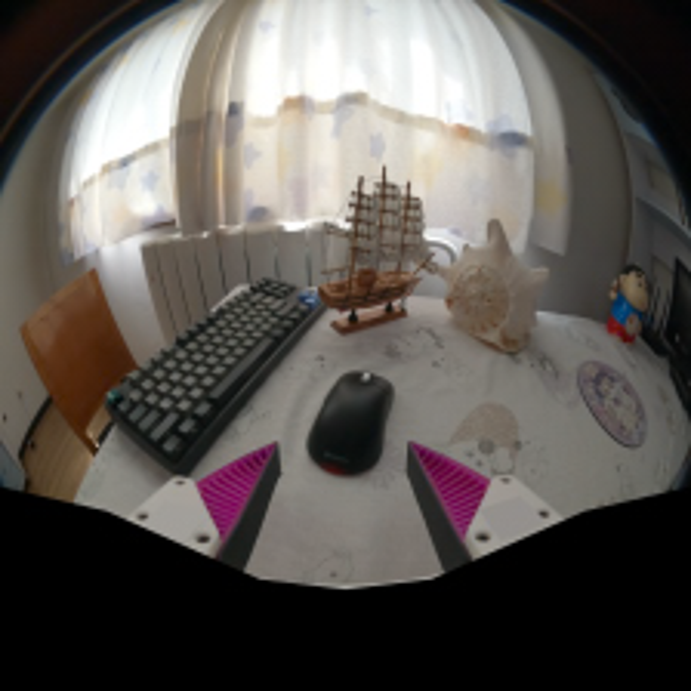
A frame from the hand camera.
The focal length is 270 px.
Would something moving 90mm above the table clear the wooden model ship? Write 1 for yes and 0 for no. 0
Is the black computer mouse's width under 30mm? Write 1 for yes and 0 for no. 0
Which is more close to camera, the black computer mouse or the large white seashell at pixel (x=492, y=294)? The black computer mouse.
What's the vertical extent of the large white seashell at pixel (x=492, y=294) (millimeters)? Approximately 147mm.
